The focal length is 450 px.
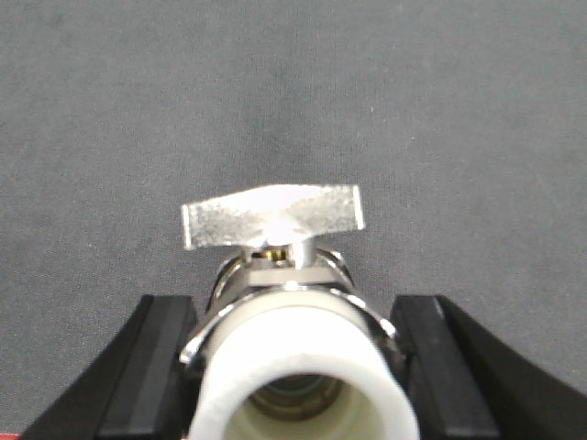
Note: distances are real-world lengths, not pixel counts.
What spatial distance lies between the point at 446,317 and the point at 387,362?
0.02 meters

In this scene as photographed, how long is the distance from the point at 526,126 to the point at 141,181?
0.36 meters

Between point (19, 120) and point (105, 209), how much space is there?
133mm

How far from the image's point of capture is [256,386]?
0.08 meters

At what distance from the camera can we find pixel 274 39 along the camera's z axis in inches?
18.85

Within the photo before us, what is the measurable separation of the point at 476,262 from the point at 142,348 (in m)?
0.33

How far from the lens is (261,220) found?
122mm

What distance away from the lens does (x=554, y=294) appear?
355 millimetres

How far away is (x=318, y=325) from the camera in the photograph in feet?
0.29

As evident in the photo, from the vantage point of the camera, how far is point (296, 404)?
4.30 inches

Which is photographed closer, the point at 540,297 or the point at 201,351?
the point at 201,351

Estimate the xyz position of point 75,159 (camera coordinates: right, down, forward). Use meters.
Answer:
(-0.193, -0.041, 0.405)

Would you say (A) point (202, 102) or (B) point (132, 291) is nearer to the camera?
(B) point (132, 291)

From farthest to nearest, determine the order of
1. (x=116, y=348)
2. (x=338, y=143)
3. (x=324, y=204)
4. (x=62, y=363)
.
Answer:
1. (x=338, y=143)
2. (x=62, y=363)
3. (x=324, y=204)
4. (x=116, y=348)

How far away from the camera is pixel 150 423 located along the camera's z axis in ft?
0.23

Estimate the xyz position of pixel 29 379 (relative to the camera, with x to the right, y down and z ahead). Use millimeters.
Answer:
(-183, 121, 317)

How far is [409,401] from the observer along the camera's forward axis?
3.42 inches

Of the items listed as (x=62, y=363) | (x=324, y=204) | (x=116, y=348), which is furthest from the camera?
(x=62, y=363)

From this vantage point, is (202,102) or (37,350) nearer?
(37,350)

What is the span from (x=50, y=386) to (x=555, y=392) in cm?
33.6

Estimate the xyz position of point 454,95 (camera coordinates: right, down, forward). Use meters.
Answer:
(0.158, -0.107, 0.447)

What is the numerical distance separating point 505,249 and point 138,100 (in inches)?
13.98

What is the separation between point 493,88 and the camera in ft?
1.49
